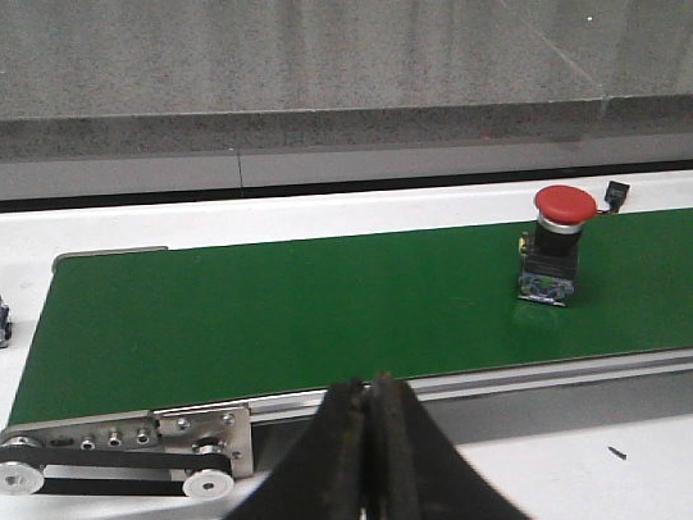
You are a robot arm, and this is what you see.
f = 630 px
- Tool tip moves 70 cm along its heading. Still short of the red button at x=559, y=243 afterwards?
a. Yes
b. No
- b.
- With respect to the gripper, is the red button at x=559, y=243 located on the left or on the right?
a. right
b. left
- a.
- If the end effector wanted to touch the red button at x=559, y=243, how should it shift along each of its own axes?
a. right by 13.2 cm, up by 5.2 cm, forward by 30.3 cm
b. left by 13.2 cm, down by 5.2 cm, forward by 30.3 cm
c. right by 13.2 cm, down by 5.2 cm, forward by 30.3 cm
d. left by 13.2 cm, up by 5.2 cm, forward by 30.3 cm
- c.
